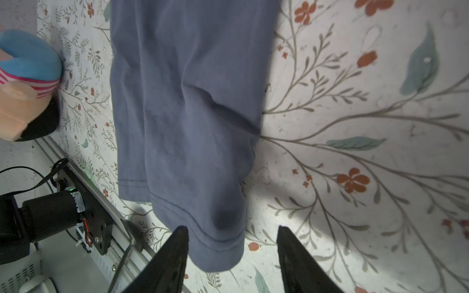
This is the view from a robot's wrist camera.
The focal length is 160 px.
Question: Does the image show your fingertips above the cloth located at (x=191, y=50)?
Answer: No.

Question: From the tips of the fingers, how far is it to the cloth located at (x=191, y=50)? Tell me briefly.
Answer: About 0.129 meters from the cloth located at (x=191, y=50).

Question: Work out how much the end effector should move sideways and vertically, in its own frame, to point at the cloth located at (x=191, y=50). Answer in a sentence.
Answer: You'd move 0.034 meters to the left and 0.092 meters up.

